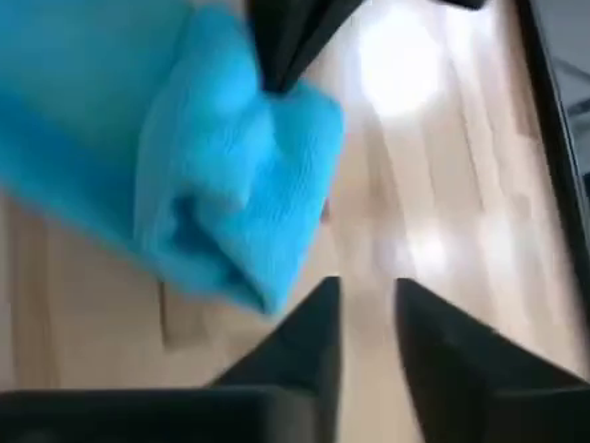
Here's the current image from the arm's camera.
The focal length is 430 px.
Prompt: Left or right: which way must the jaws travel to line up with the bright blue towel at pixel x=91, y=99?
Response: Left.

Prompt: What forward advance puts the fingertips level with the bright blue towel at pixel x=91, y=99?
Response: 0.062m.

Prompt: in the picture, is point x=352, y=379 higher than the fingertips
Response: No.

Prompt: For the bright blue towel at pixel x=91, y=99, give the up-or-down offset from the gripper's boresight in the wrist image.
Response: 0.043m up.

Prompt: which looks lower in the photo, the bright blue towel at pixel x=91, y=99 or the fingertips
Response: The fingertips.

